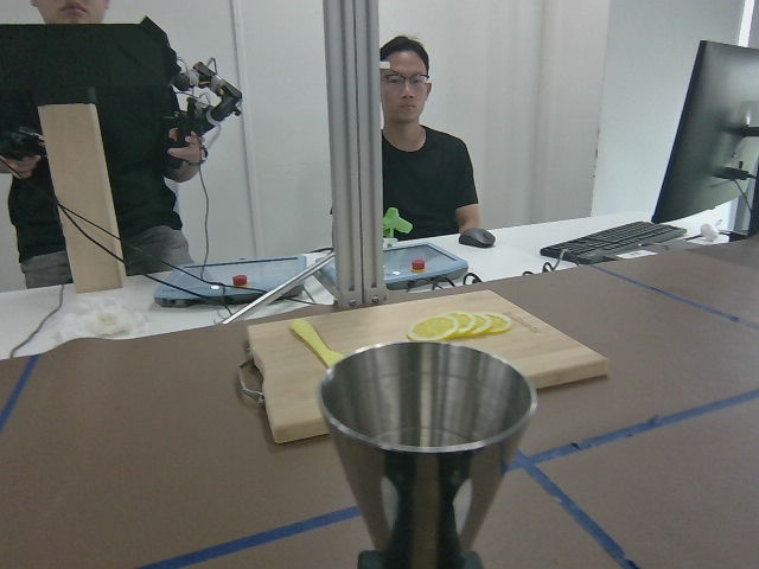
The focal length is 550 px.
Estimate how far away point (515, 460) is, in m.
0.425
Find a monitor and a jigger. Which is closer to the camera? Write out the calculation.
Monitor: pixel (715, 148), depth ≈ 106.9 cm
Jigger: pixel (428, 417), depth ≈ 16.2 cm
Comparison: 16.2 < 106.9
Closer: jigger
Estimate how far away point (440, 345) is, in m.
0.160
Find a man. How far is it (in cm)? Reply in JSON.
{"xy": [428, 178], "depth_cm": 183.6}
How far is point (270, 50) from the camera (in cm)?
240.6
